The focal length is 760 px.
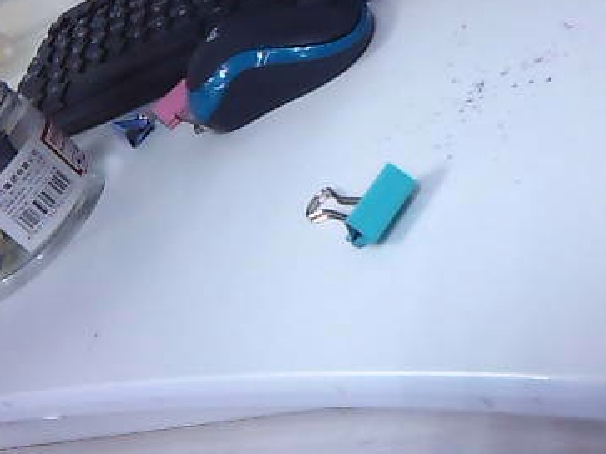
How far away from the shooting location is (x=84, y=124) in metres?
0.484

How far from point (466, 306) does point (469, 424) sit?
0.058 meters

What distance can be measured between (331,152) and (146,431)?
0.458 feet

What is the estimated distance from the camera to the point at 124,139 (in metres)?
0.445

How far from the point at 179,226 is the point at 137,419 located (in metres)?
0.081

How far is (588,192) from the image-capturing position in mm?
207

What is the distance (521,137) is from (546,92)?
21mm

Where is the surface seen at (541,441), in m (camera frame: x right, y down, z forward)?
(0.072, 0.065, 0.229)

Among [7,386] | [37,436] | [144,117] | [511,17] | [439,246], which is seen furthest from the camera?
[144,117]

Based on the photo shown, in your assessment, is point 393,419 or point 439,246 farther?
point 393,419

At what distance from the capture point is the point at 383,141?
0.286m

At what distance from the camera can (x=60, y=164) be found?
379mm

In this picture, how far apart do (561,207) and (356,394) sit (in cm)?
7.9

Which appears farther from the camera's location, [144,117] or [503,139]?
[144,117]

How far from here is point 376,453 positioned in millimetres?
262

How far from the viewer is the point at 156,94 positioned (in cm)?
44.9

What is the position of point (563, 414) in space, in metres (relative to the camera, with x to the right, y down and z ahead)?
(0.063, 0.046, 0.182)

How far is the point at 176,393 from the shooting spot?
10.58 inches

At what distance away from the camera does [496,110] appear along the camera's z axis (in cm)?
25.6

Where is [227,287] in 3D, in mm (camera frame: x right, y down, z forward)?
(-27, 22, 283)

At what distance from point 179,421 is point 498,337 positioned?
14.4 centimetres

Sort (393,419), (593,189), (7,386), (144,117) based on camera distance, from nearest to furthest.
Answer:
(593,189) < (393,419) < (7,386) < (144,117)

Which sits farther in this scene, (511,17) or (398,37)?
(398,37)
